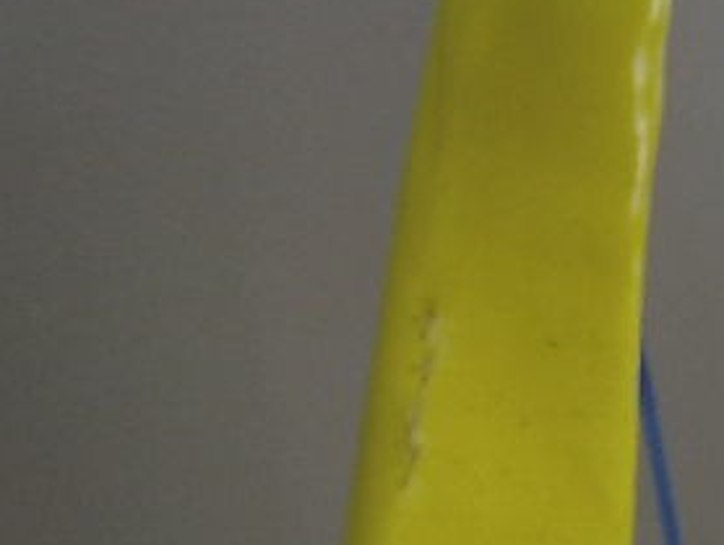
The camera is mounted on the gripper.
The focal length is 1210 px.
camera-to-pixel <121, 314> distance	35.1 centimetres.
farther one between pixel <428, 160> and pixel <707, 447>	Pixel <707, 447>.
pixel <675, 170> observed depth	53.3 centimetres.
more distant of pixel <162, 196> / pixel <683, 275>	Pixel <683, 275>.
pixel <74, 113> depth	35.1 centimetres.
